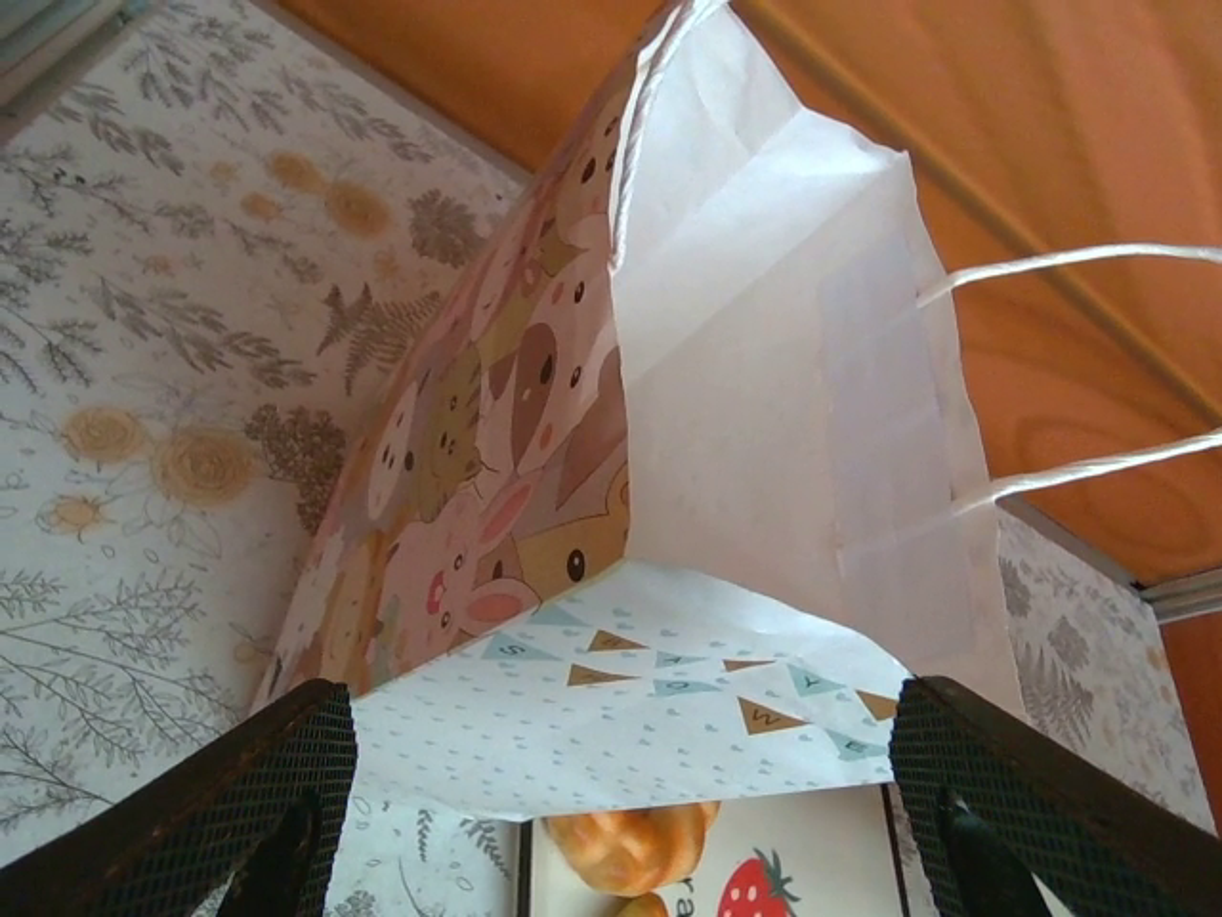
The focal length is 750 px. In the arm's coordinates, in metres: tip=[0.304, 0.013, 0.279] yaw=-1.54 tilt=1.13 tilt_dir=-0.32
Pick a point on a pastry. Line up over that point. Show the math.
Pastry: pixel (621, 845)
Going straight down, the gripper lands at: (222, 846)
Offset right in the image ≈ 0.170 m
Offset up in the image ≈ 0.006 m
Image right, in the arm's axes = (cos(yaw), sin(yaw)) = (cos(-1.54), sin(-1.54)) = (0.031, -1.000)
Image up, in the arm's axes = (-sin(yaw), cos(yaw)) = (1.000, 0.031)
Move = offset right × image right + offset up × image up = 0.170 × (0.031, -1.000) + 0.006 × (1.000, 0.031) = (0.011, -0.170) m
Goal = tip + move = (0.304, 0.013) + (0.011, -0.170) = (0.315, -0.157) m
Distance to move = √(0.011² + (-0.170)²) = 0.170 m
Lined up before moving (within 0.02 m)? 0.170 ≥ 0.02, so no
